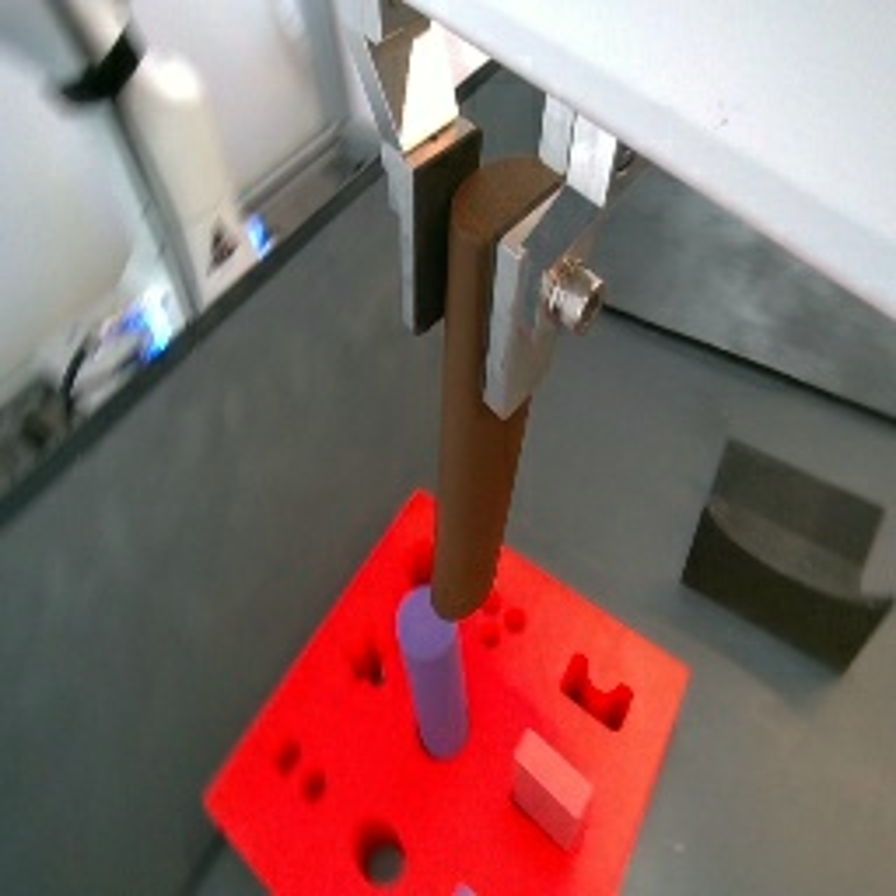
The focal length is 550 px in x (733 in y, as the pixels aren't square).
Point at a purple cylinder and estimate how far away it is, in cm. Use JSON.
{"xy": [432, 649], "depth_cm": 28.0}
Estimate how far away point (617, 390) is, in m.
0.58
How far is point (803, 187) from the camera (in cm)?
6.4
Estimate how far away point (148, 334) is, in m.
0.63
